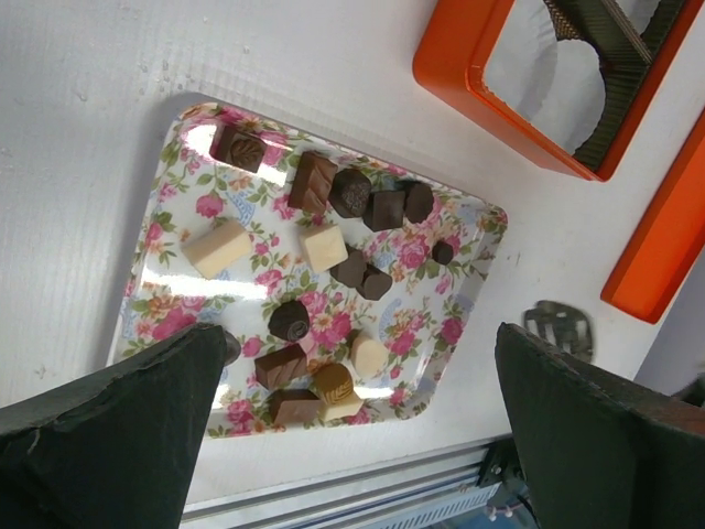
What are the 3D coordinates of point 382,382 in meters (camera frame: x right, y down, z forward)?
(0.027, 0.107, 0.431)

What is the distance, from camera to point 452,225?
0.40m

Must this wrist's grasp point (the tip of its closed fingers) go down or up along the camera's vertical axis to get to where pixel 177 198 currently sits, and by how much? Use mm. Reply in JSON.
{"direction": "up", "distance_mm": 57}

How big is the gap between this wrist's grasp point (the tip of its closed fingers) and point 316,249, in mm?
168

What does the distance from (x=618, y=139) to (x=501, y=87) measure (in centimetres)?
11.9

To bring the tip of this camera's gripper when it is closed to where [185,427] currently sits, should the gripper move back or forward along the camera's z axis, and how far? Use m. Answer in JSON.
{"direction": "back", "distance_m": 0.029}

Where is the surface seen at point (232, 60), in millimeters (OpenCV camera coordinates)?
(-64, -110, 258)

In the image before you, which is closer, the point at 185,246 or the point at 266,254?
the point at 185,246

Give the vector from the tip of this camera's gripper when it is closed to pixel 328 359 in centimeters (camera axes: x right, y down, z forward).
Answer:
(-2.0, 5.6, 23.1)

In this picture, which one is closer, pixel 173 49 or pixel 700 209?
pixel 173 49

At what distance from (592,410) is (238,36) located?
0.25 metres

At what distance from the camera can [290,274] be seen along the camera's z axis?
32.9 cm

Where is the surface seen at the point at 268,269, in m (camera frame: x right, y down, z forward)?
(-0.056, 0.003, 0.318)

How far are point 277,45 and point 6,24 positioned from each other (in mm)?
124

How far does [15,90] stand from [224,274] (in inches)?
5.52

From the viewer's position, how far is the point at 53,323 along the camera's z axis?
0.26 m

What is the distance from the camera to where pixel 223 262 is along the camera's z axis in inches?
10.96

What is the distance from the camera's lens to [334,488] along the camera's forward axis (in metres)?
0.47

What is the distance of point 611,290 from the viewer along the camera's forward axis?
61.1 centimetres

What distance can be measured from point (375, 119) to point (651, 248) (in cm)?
51.4

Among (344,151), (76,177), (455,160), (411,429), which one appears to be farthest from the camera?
(411,429)

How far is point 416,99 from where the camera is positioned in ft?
1.09

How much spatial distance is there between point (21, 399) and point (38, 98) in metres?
0.16

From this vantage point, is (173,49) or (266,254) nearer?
(173,49)

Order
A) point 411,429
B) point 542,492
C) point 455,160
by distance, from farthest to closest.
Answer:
point 411,429 > point 455,160 > point 542,492

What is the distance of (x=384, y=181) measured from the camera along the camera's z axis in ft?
1.12

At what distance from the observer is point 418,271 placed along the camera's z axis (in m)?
0.40
